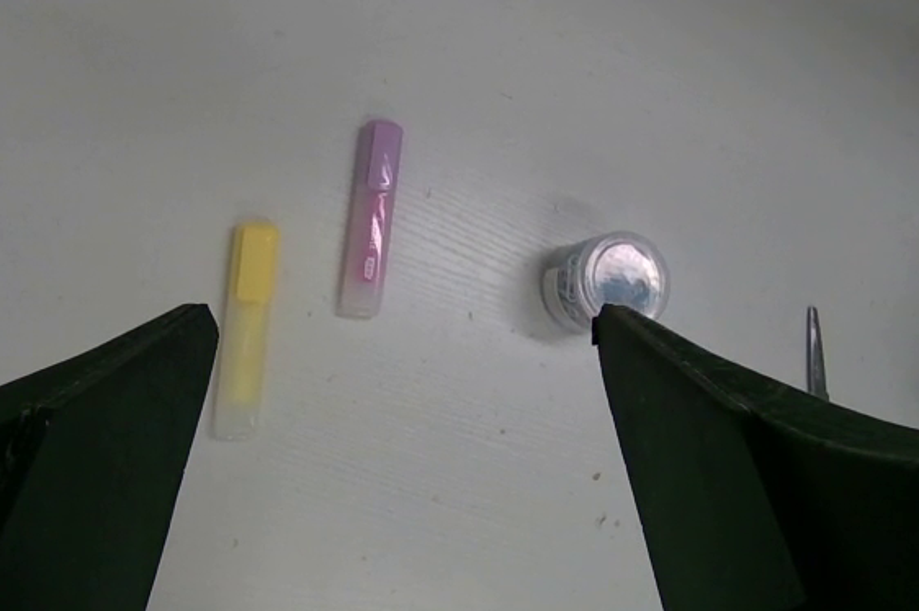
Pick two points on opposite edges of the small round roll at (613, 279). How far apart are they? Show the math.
True size: about 7.5 cm
Endpoints: (542, 293), (666, 269)
Apparent size = sqrt((666 - 542)^2 + (293 - 269)^2) = 126 px
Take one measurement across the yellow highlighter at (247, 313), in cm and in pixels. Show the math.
True size: about 11.9 cm
Endpoints: (234, 438), (258, 220)
Apparent size = sqrt((258 - 234)^2 + (438 - 220)^2) = 219 px
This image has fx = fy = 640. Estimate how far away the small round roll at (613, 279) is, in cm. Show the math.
Distance from the camera = focal length * true size / apparent size = 640 * 7.5 / 126 = 38.1 cm
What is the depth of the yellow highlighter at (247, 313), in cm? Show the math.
Distance from the camera = focal length * true size / apparent size = 640 * 11.9 / 219 = 34.8 cm
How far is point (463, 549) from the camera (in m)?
0.37
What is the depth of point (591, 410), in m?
0.41
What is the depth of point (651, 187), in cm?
44.5
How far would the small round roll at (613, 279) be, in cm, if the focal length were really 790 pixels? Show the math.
Distance from the camera = focal length * true size / apparent size = 790 * 7.5 / 126 = 47.0 cm
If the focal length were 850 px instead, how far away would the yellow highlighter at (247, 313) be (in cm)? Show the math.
Distance from the camera = focal length * true size / apparent size = 850 * 11.9 / 219 = 46.2 cm
